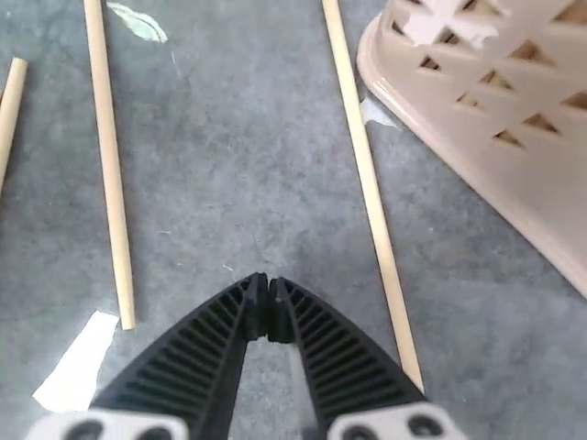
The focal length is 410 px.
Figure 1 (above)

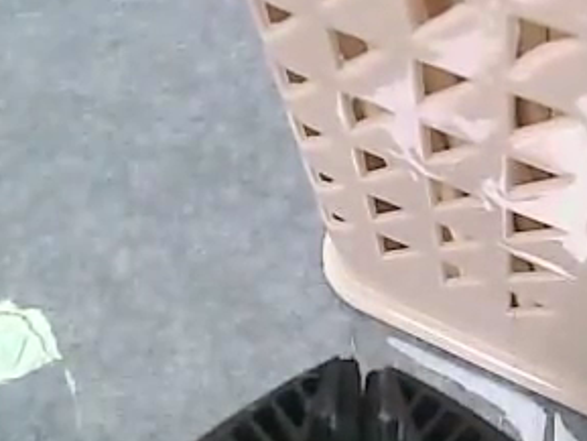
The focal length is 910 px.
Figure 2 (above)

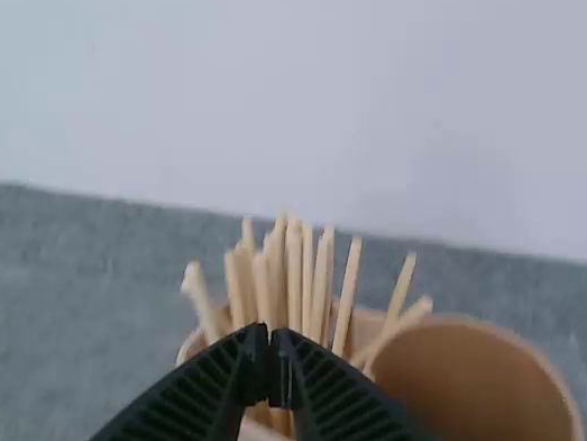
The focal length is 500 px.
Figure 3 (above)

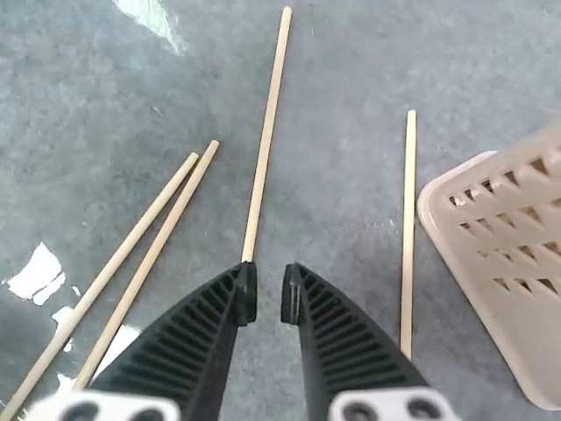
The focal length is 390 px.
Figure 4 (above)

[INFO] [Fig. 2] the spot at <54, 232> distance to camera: 26 cm.
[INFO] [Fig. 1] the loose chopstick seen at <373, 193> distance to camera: 15 cm.
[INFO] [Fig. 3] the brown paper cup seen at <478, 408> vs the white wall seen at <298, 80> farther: The white wall.
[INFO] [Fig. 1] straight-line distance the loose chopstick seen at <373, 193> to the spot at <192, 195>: 7 cm.
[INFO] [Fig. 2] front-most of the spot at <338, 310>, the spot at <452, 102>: The spot at <452, 102>.
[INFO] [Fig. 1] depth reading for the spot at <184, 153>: 15 cm.
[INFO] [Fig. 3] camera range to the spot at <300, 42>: 39 cm.
